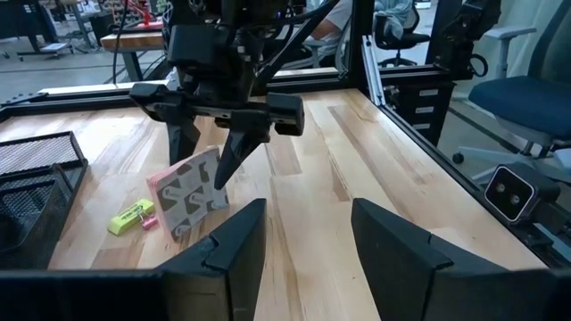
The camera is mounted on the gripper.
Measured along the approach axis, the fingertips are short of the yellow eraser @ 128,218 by 6.8 inches.
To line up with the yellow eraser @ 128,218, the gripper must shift left.
